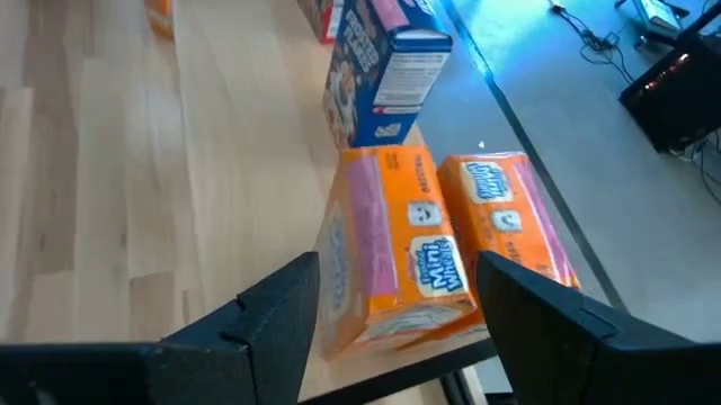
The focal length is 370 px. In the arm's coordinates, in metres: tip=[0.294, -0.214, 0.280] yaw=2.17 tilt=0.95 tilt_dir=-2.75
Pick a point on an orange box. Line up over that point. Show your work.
Orange box: pixel (394, 282)
Where the gripper would land: (382, 286)
Offset right in the image ≈ 0.005 m
Offset up in the image ≈ 0.002 m
Image right, in the arm's axes = (cos(yaw), sin(yaw)) = (cos(2.17), sin(2.17)) = (-0.564, 0.826)
Image up, in the arm's axes = (-sin(yaw), cos(yaw)) = (-0.826, -0.564)
Move = offset right × image right + offset up × image up = 0.005 × (-0.564, 0.826) + 0.002 × (-0.826, -0.564) = (-0.004, 0.003) m
Goal = tip + move = (0.294, -0.214) + (-0.004, 0.003) = (0.290, -0.211) m
Length of the move = √((-0.004)² + 0.003²) = 0.005 m
Already lined up (within 0.02 m)? 0.005 < 0.02, so yes
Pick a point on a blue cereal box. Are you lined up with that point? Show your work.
Blue cereal box: pixel (391, 50)
Where the gripper would land: (382, 286)
Offset right in the image ≈ 0.008 m
Offset up in the image ≈ 0.132 m
Image right, in the arm's axes = (cos(yaw), sin(yaw)) = (cos(2.17), sin(2.17)) = (-0.564, 0.826)
Image up, in the arm's axes = (-sin(yaw), cos(yaw)) = (-0.826, -0.564)
Move = offset right × image right + offset up × image up = 0.008 × (-0.564, 0.826) + 0.132 × (-0.826, -0.564) = (-0.114, -0.068) m
Goal = tip + move = (0.294, -0.214) + (-0.114, -0.068) = (0.180, -0.282) m
Length of the move = √((-0.114)² + (-0.068)²) = 0.133 m
Lined up (within 0.02 m)? 0.133 ≥ 0.02, so no
